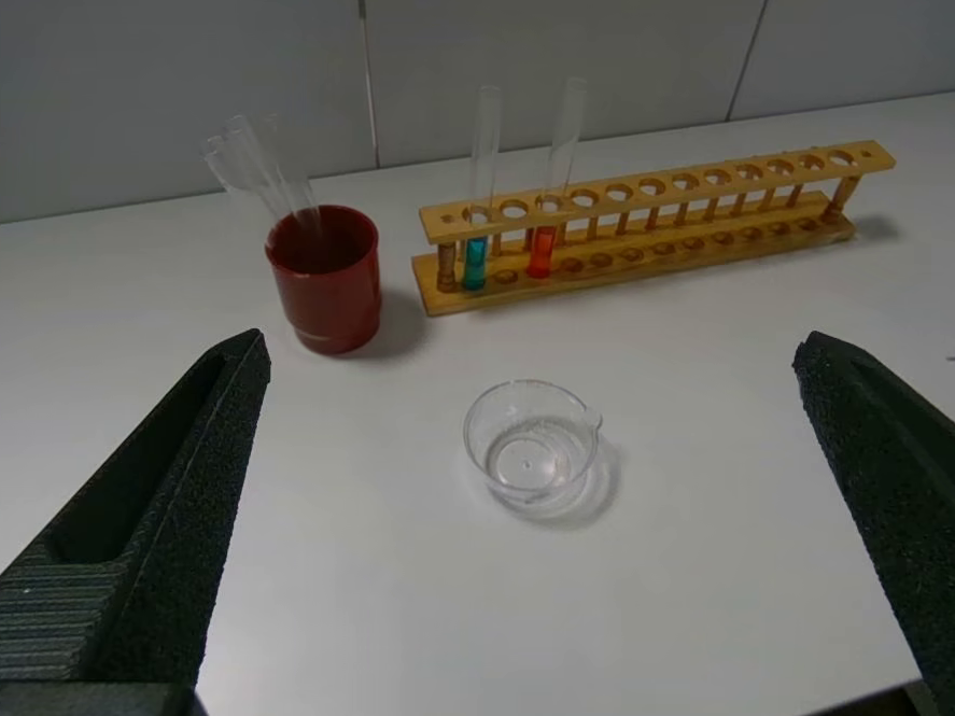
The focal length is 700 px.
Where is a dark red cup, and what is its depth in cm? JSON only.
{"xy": [313, 286], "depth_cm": 48.3}
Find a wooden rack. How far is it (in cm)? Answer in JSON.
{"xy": [625, 229], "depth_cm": 61.3}
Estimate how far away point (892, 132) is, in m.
0.745
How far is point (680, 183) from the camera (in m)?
0.553
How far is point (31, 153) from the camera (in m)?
0.618
